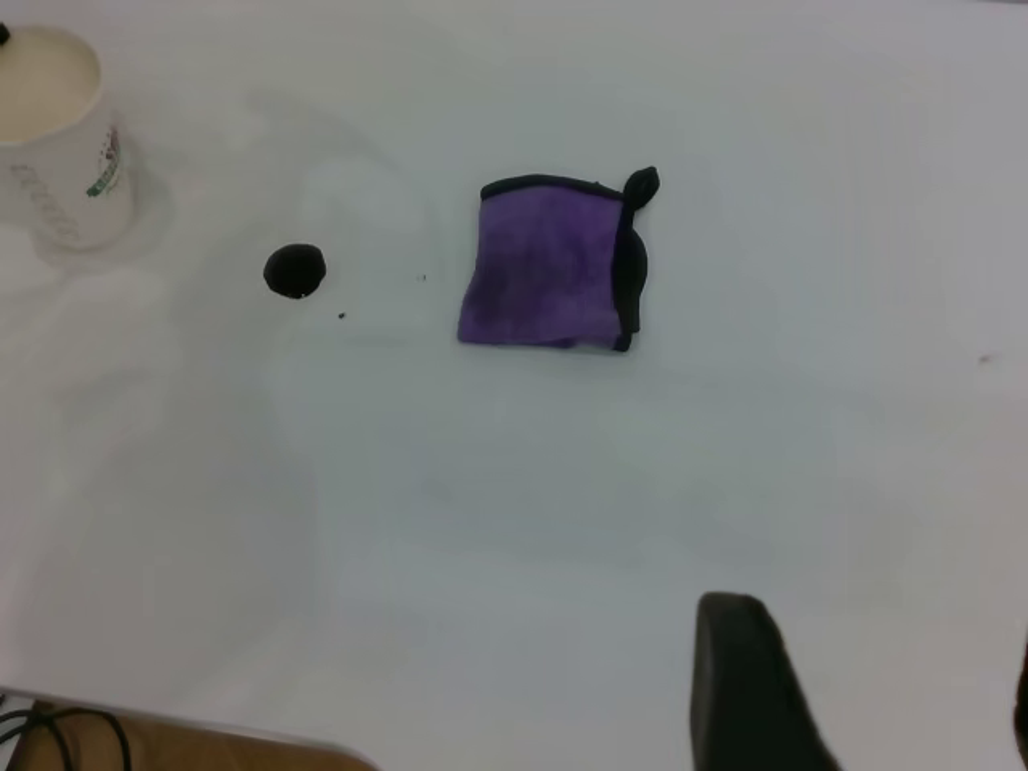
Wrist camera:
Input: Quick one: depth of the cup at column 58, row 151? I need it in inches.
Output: 21.1in.
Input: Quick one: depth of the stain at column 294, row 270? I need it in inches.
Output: 24.0in.
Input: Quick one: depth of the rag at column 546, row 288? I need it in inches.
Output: 22.7in.
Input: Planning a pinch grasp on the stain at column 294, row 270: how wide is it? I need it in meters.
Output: 0.039m.
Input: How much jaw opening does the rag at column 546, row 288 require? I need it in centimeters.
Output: 10.3cm.
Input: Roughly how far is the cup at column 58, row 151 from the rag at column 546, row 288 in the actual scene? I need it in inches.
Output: 11.0in.
